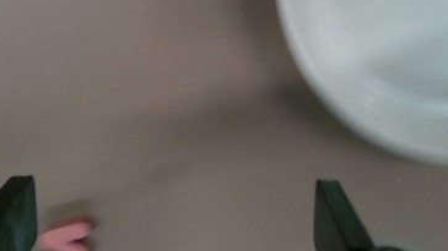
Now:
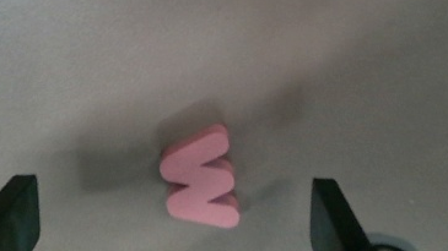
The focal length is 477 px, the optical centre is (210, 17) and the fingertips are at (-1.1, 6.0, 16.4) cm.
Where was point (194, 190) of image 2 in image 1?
out of view
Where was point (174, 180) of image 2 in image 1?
[45, 248]
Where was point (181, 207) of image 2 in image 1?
out of view
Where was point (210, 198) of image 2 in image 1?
out of view
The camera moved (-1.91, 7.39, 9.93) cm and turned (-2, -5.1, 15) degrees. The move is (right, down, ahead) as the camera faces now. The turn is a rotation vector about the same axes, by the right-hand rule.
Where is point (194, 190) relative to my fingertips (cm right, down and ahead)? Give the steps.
Same point in image 1: out of view, so can't triangulate
Depth by eye ≈ 16.1 cm
Right of the camera = (x − centre x) × depth ÷ focal length = (194 − 210) × 16.1 ÷ 477 = -0.5 cm
Down from the camera = (y − centre y) × depth ÷ focal length = (190 − 17) × 16.1 ÷ 477 = 5.8 cm
Offset = (right, down, depth) − fingertips = (-0.5, 5.8, 16.1) − (-1.1, 6.0, 16.4) = (0.6, -0.2, -0.3) cm
If I closed now, would that point be between the fingertips? yes
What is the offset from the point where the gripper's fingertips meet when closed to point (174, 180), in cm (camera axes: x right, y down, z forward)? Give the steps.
Same point in image 1: (45, 248)
Lens distortion: small
With the camera's turn undone = (45, 248) rotated by (2, 5.1, -15) degrees = (153, 251)
Disparity in y = 251 − 180 = 71 px
Pixels from centre = 251 − 17 = 234 px
Depth = (focal length × move down − pixels from centre × move ahead) ÷ disparity = (477 × 7.39 − 234 × 9.93) ÷ 71 = (3525.03 − 2323.62) ÷ 71 = 1201.41 ÷ 71 = 16.9 cm
Right of the camera = (x − centre x) × depth ÷ focal length = (174 − 210) × 16.9 ÷ 477 = -1.3 cm
Down from the camera = (y − centre y) × depth ÷ focal length = (180 − 17) × 16.9 ÷ 477 = 5.8 cm
Offset = (right, down, depth) − fingertips = (-1.3, 5.8, 16.9) − (-1.1, 6.0, 16.4) = (-0.2, -0.2, 0.5) cm
If I closed now, would that point be between the fingertips? maybe
